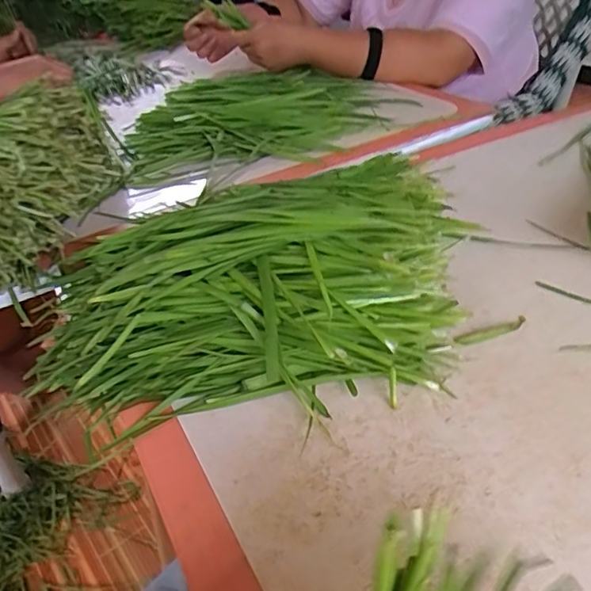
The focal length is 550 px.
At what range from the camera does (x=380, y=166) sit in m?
0.422

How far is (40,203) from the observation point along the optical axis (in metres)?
0.506

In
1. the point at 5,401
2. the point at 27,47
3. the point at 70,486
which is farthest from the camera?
the point at 5,401

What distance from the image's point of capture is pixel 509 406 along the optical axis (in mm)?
378

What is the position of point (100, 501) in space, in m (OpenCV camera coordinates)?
(-0.410, 0.434, 1.161)

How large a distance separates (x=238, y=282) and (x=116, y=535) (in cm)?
89.7

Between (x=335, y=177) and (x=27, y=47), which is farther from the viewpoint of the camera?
(x=27, y=47)

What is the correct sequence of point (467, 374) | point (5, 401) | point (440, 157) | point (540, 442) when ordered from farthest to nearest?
point (5, 401)
point (440, 157)
point (467, 374)
point (540, 442)

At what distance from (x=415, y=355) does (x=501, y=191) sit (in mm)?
287

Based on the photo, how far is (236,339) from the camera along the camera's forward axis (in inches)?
15.91

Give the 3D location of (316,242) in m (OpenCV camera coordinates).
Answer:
(0.015, -0.039, 0.404)

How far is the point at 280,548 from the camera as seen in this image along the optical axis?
31.2 centimetres

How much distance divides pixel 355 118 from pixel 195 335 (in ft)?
1.578

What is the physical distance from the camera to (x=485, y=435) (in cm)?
36.0

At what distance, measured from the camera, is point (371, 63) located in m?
0.864

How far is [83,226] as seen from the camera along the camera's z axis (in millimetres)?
603

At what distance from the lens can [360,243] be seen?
1.323 feet

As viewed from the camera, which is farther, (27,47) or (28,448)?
(28,448)

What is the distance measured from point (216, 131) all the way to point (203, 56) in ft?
0.938

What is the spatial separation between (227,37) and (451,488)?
836 millimetres

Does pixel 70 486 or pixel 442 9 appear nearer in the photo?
pixel 442 9

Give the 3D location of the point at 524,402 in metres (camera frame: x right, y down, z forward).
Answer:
(0.158, 0.073, 0.380)

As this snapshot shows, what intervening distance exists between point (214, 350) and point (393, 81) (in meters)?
0.660
